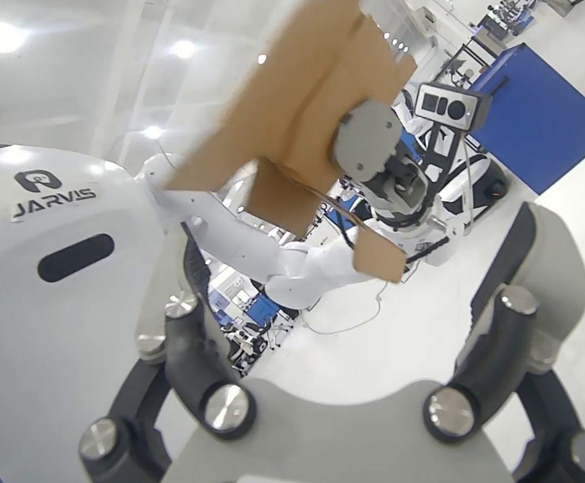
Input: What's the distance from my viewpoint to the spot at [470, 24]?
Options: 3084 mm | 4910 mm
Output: 4910 mm
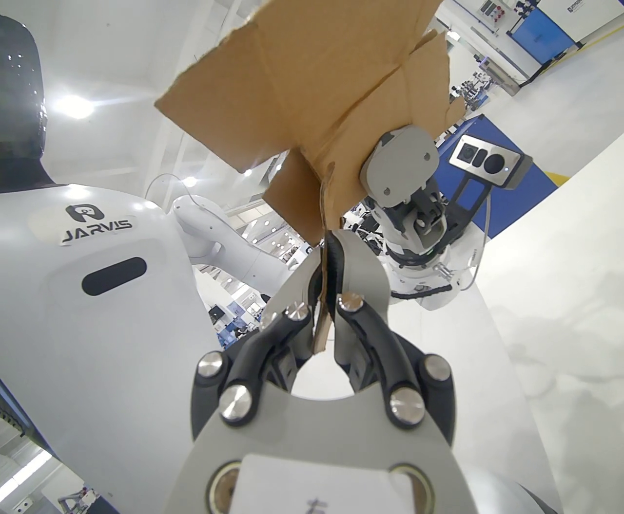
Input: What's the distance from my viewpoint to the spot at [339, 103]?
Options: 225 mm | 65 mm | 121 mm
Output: 121 mm
